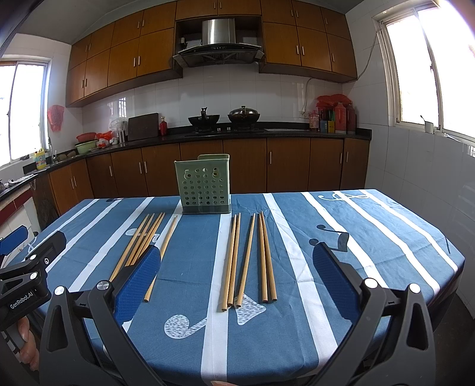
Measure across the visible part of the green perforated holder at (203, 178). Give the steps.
Physical span ≈ 12.8 cm
Edge pixels: (178, 185), (229, 183)
Span in pixels = √((229 − 178)² + (185 − 183)²) = 51 px
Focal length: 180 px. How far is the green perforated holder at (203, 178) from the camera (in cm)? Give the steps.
Distance from the camera = focal length × physical span / span in pixels = 180 × 12.8 / 51 = 45.2 cm
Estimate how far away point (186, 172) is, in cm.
43.1
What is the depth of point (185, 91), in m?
1.84
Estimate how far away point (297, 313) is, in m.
0.20
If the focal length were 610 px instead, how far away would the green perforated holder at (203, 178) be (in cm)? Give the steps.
Distance from the camera = focal length × physical span / span in pixels = 610 × 12.8 / 51 = 153.1 cm
